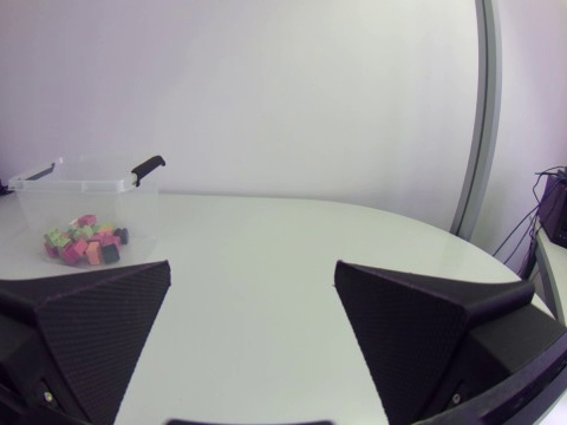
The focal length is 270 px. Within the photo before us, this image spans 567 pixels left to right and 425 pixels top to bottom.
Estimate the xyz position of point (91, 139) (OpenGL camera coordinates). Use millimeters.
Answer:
(-606, 228, -673)

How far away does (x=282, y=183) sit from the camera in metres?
0.781

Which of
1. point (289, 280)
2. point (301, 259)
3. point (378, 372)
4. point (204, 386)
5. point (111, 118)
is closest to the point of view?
point (378, 372)

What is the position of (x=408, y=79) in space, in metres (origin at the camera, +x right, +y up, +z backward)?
(0.383, 0.387, -0.671)

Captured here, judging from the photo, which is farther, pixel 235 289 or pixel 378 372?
pixel 235 289

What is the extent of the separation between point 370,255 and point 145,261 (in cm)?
43.5

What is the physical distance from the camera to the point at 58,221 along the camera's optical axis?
1.085 ft

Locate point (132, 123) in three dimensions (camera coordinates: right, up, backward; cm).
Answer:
(-44.0, 26.2, -67.0)

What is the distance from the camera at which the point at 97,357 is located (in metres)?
0.049

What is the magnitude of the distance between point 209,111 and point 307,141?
11.22 inches

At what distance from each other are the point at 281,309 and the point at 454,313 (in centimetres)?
35.4

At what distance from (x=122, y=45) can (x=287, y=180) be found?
649 mm

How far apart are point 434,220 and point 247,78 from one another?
784mm

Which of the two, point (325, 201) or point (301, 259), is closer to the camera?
point (301, 259)

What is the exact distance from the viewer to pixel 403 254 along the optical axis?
53.4 cm

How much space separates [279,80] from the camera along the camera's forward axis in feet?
2.162

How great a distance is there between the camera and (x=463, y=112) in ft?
2.353

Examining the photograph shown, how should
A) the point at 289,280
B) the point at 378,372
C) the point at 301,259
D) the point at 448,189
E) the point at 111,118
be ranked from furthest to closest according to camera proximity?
the point at 448,189 > the point at 111,118 > the point at 301,259 > the point at 289,280 > the point at 378,372

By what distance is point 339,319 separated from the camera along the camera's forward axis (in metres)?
0.362

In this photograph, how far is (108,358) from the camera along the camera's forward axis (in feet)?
0.174

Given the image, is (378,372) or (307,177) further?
(307,177)

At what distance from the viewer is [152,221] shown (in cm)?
48.0

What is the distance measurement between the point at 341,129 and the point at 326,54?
21.6 cm
